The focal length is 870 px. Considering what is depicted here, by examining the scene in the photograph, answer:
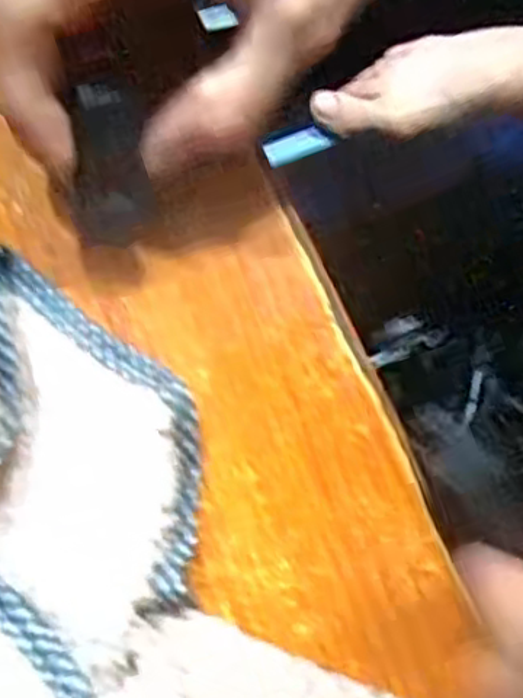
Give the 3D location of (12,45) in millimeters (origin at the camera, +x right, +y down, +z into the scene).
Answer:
(-54, -66, 185)

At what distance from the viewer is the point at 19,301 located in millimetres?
231

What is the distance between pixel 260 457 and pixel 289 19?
10.7 centimetres

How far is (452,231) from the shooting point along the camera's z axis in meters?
0.660

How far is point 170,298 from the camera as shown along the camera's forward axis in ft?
0.766

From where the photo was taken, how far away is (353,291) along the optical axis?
67.1 centimetres

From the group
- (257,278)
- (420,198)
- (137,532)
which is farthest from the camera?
(420,198)

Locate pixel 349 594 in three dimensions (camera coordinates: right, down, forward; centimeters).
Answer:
(2.1, 6.0, 21.9)

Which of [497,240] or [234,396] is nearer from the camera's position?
[234,396]

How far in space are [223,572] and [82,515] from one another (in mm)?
38

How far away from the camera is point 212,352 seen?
229mm

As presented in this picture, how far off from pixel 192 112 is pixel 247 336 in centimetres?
5.9

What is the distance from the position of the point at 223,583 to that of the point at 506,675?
88 millimetres

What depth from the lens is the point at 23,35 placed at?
0.184 metres

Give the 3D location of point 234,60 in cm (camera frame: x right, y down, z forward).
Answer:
(-0.6, -6.7, 20.0)

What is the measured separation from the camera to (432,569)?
0.219 m

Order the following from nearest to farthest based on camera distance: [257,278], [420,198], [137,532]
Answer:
[137,532] < [257,278] < [420,198]

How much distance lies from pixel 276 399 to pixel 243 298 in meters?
0.028

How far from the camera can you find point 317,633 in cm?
21.8

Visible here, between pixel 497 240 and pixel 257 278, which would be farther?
pixel 497 240

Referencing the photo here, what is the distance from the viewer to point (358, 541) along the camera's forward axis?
8.70 inches

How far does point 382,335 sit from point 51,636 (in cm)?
50.3

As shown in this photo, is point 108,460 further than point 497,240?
No
